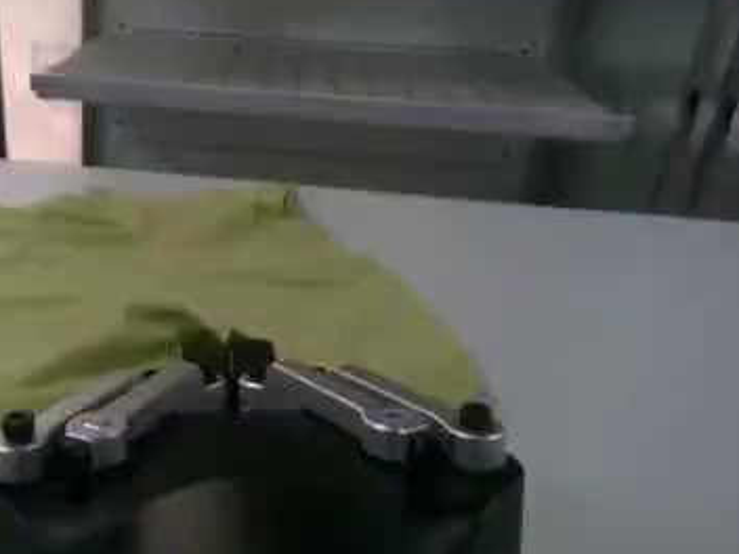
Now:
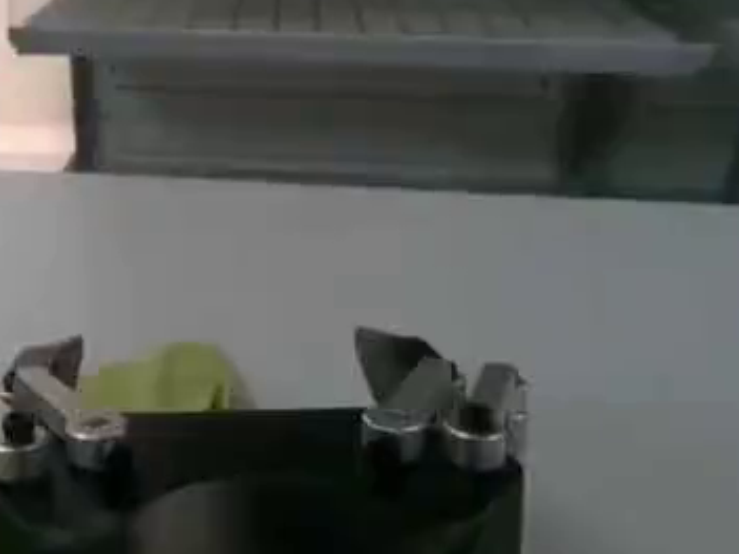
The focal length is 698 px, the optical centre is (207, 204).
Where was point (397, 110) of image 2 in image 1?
[374, 169]
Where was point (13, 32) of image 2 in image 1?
[34, 78]
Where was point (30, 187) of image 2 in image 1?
[47, 173]
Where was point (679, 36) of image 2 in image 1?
[607, 108]
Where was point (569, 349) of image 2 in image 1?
[417, 278]
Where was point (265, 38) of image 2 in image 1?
[251, 94]
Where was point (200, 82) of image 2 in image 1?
[198, 137]
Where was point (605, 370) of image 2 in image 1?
[437, 289]
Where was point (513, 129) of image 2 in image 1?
[478, 191]
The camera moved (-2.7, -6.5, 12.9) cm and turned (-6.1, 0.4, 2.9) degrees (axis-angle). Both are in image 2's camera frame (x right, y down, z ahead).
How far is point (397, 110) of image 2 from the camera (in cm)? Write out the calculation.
In image 1: (374, 169)
Lens distortion: small
Without the rotation = (374, 169) rotated by (6.1, -0.4, -2.9) degrees = (367, 86)
Disparity in x = 367 - 397 = -30 px
Pixels from centre = 367 - 207 = 160 px
Depth = (focal length · move right - pixels from centre · move ahead) / disparity = (698 · (-2.7) - 160 · 12.9) / (-30) = (-1884.6 - 2064) / (-30) = -3948.6 / (-30) = 131.6 cm
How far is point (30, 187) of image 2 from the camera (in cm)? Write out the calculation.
In image 1: (47, 173)
Lens distortion: small
Without the rotation = (47, 173) rotated by (6.1, -0.4, -2.9) degrees = (37, 106)
Disparity in y = 106 - 187 = -81 px
Pixels from centre = 106 - 204 = -98 px
Depth = (focal length · move down - pixels from centre · move ahead) / disparity = (698 · (-6.5) - (-98) · 12.9) / (-81) = (-4537 - (-1264.2)) / (-81) = -3272.8 / (-81) = 40.4 cm
